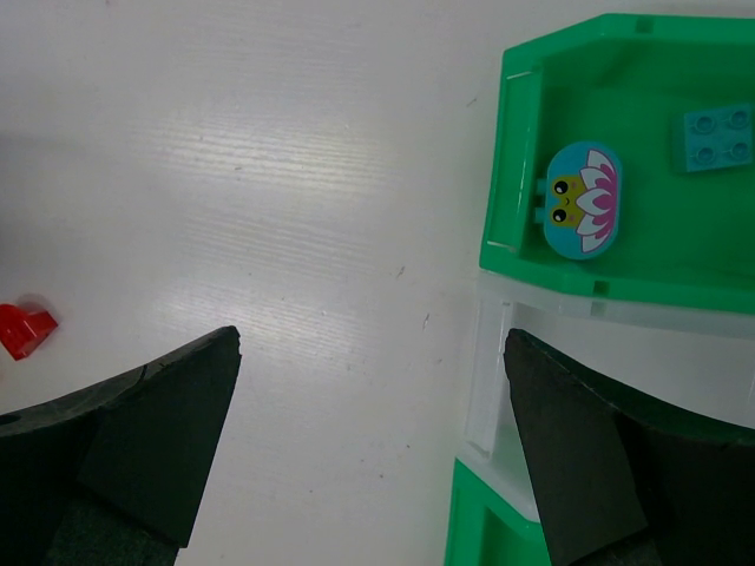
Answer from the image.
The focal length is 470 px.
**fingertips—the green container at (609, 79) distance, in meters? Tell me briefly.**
approx 0.202 m

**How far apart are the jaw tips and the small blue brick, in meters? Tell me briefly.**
About 0.222 m straight-line.

